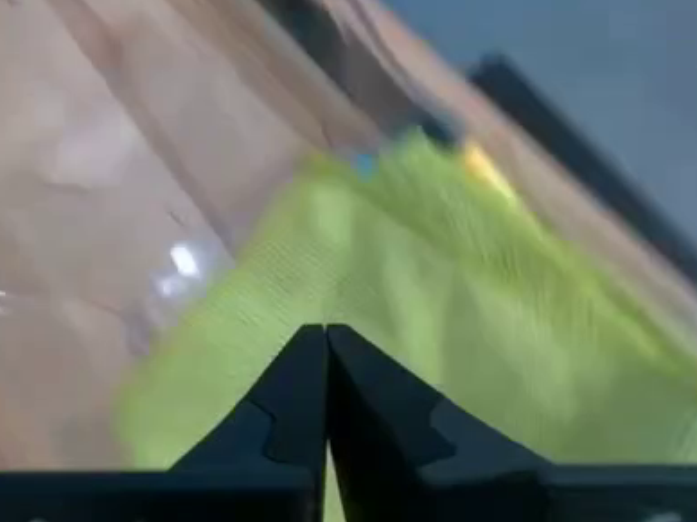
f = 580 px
### Of the surface at <196, 42> and the lime green towel near <444, 284>, which one is farther from the camera?
My answer is the surface at <196, 42>.

### How far is the surface at <636, 399> from me, looking through this camera?
Looks like 6.2 inches.

### need distance the surface at <446, 94> to the lime green towel near <444, 284>
My estimate is 5.4 inches.

### camera to the surface at <81, 243> distance pls
11.3 inches from the camera.

